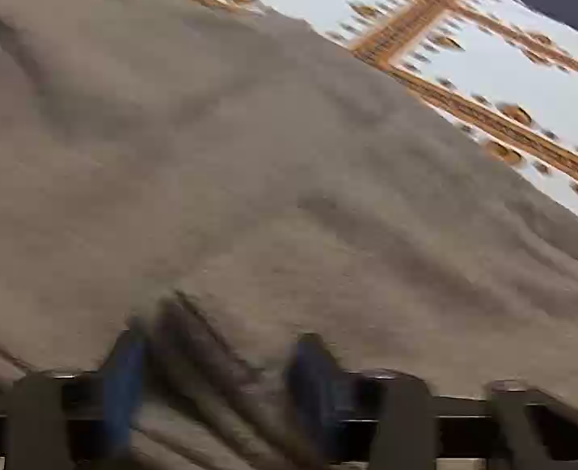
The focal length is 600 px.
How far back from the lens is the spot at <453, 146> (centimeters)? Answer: Roughly 25.9 cm from the viewpoint.
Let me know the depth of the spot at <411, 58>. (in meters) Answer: 0.362 m, roughly.
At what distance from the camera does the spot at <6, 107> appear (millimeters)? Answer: That's 213 mm.
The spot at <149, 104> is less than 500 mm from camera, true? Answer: Yep.
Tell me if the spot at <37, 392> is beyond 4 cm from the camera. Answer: Yep.
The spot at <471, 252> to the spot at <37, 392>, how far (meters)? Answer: ~0.172 m
